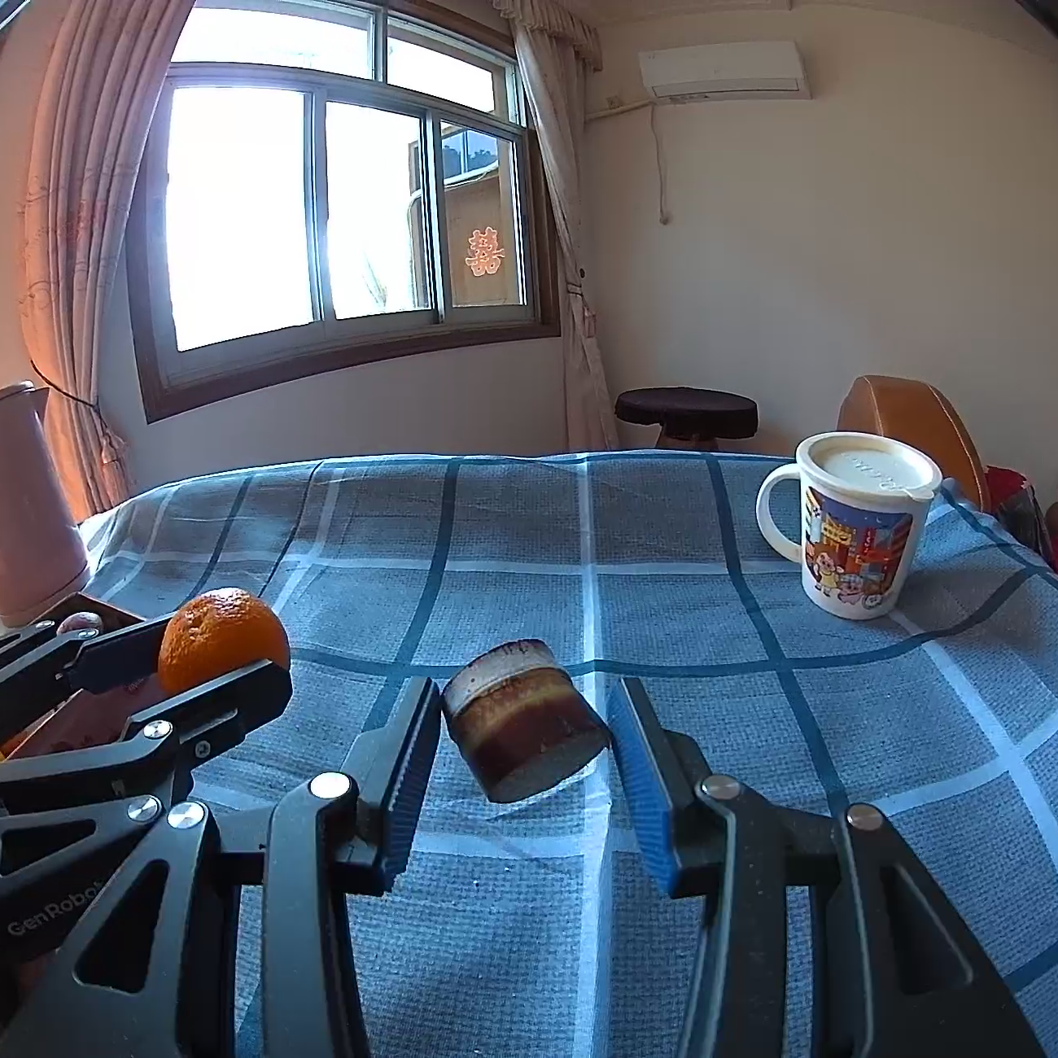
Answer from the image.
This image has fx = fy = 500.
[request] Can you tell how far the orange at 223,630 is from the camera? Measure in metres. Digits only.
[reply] 0.127
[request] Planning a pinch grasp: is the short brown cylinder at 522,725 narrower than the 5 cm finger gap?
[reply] yes
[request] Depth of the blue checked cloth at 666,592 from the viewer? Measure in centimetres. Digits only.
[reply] 31.2
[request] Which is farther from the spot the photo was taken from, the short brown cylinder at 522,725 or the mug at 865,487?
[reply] mug
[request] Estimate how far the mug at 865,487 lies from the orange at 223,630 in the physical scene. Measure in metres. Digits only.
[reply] 0.302
